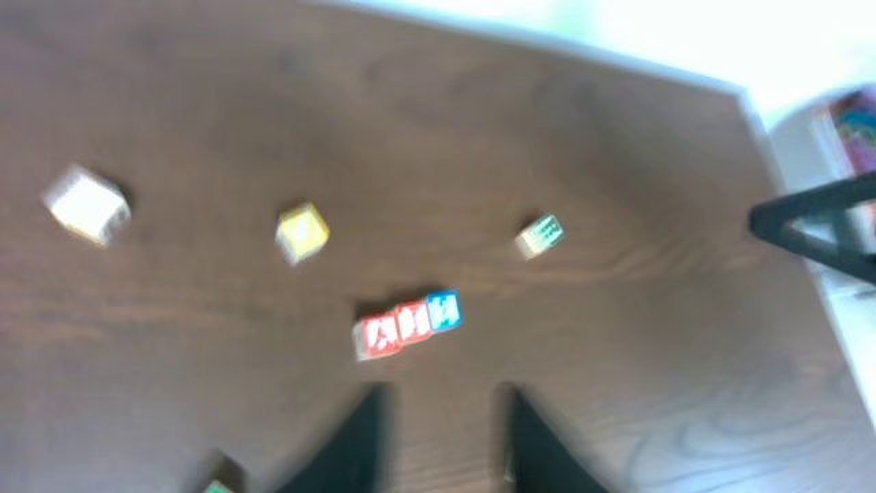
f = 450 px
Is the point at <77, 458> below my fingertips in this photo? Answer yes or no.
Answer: Yes.
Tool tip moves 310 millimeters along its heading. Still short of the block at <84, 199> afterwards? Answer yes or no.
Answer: No.
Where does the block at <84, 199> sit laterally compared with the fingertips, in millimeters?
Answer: Left by 240 millimeters.
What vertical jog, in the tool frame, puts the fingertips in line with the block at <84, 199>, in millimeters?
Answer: Down by 29 millimeters.
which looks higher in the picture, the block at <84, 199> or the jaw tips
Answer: The block at <84, 199>.
